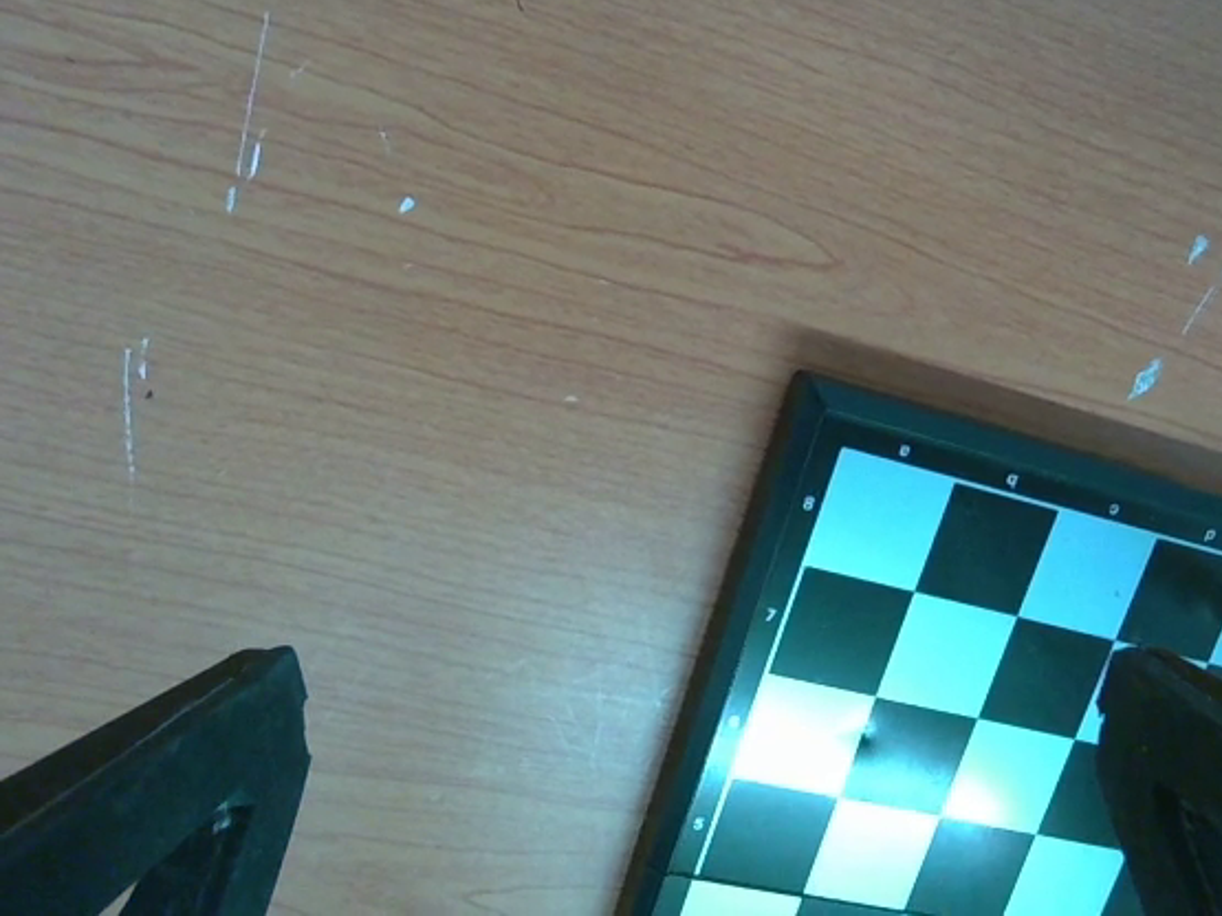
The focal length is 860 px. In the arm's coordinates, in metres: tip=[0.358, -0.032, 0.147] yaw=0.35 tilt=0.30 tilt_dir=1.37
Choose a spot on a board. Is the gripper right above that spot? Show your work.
Board: at (941, 575)
Where the gripper would land: (621, 433)
Error right in the image: about 0.083 m
Error up in the image: about -0.038 m
Image right, in the arm's axes = (cos(yaw), sin(yaw)) = (cos(0.35), sin(0.35)) = (0.939, 0.343)
Image up, in the arm's axes = (-sin(yaw), cos(yaw)) = (-0.343, 0.939)
Move = error right * image right + error up * image up = 0.083 * (0.939, 0.343) + (-0.038) * (-0.343, 0.939) = (0.091, -0.007) m
Target = tip + move = (0.358, -0.032) + (0.091, -0.007) = (0.449, -0.039) m
Length of the move = sqrt(0.091^2 + (-0.007)^2) = 0.091 m
Lined up (within 0.02 m)? 0.091 >= 0.02, so no
